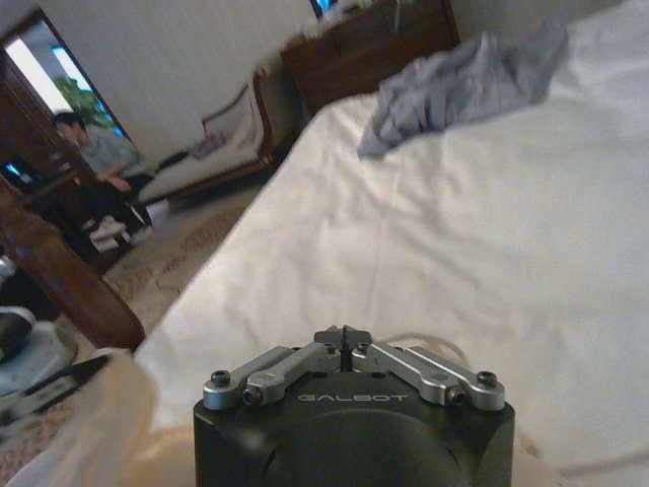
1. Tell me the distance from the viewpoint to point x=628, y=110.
61.7 cm
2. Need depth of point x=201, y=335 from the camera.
60.4 cm
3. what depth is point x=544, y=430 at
29.3 cm
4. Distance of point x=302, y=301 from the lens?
55.9 cm
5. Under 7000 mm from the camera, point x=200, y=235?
yes
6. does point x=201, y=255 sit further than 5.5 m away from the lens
no
